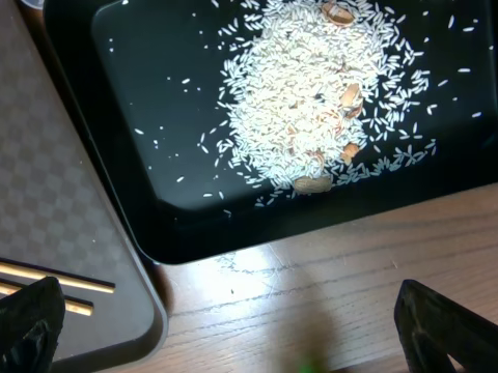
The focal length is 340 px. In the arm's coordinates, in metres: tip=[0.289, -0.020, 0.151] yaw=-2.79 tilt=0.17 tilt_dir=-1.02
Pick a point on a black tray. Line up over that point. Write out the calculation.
Black tray: pixel (496, 146)
Going straight down, the gripper lands at: (233, 174)
Offset right in the image ≈ 0.185 m
Offset up in the image ≈ 0.023 m
Image right, in the arm's axes = (cos(yaw), sin(yaw)) = (cos(-2.79), sin(-2.79)) = (-0.939, -0.344)
Image up, in the arm's axes = (-sin(yaw), cos(yaw)) = (0.344, -0.939)
Move = offset right * image right + offset up * image up = 0.185 * (-0.939, -0.344) + 0.023 * (0.344, -0.939) = (-0.166, -0.085) m
New position = tip + move = (0.289, -0.020) + (-0.166, -0.085) = (0.123, -0.105) m
Distance to move = sqrt((-0.166)^2 + (-0.085)^2) = 0.186 m
Already lined up (within 0.02 m)? 0.186 >= 0.02, so no
